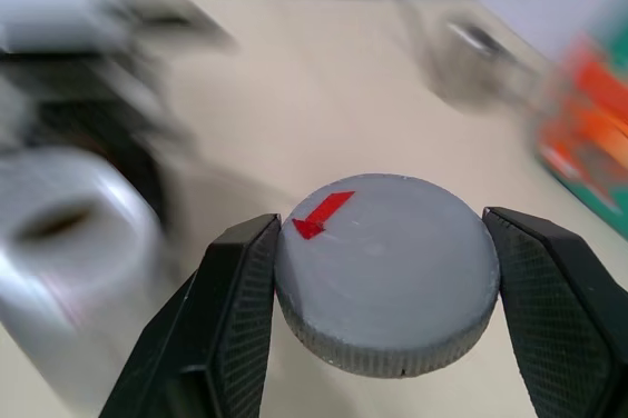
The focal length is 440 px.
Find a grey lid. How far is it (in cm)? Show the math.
Location: (386, 292)
Endpoints: (276, 275), (498, 275)
Apparent span = 498 - 276 = 222 px
Real span ≈ 4.5 cm
Distance = focal length × real span / apparent span = 440 × 4.5 / 222 = 8.9 cm
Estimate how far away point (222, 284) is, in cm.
6.8
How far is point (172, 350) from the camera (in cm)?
6.0
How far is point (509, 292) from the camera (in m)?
0.090
